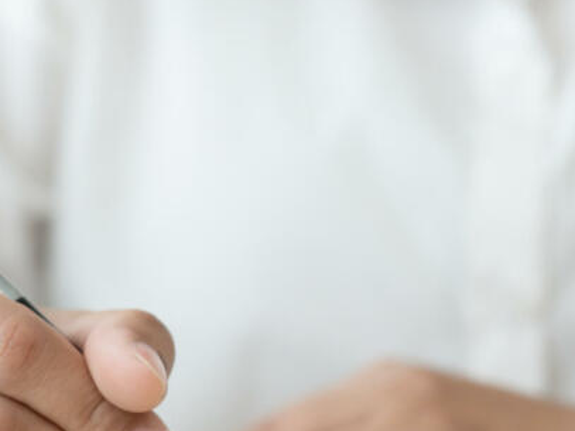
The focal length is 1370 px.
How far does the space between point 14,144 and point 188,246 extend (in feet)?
0.51

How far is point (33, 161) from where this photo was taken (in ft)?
3.37

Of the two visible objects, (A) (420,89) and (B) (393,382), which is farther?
(A) (420,89)

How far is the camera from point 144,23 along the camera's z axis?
103cm

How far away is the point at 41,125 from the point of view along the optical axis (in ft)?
3.35

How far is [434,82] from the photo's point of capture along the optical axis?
973mm

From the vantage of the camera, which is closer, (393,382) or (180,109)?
(393,382)

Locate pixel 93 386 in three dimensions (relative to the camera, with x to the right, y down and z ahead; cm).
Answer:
(-6, 5, 44)

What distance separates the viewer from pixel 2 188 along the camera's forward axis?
99cm

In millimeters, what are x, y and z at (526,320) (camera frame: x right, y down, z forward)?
(164, 72, 929)

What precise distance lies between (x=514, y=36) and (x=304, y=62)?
153mm

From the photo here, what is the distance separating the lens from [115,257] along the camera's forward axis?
3.31 feet

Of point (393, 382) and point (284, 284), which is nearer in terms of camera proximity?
point (393, 382)

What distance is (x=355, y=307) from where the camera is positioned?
95 centimetres

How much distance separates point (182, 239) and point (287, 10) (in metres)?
0.18

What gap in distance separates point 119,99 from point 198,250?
137 millimetres

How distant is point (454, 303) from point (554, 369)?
8 cm

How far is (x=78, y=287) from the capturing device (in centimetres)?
103

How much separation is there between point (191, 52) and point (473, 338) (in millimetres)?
288

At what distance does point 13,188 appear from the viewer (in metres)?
1.00

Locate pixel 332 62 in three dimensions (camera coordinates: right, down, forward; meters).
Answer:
(0.03, -0.11, 0.99)
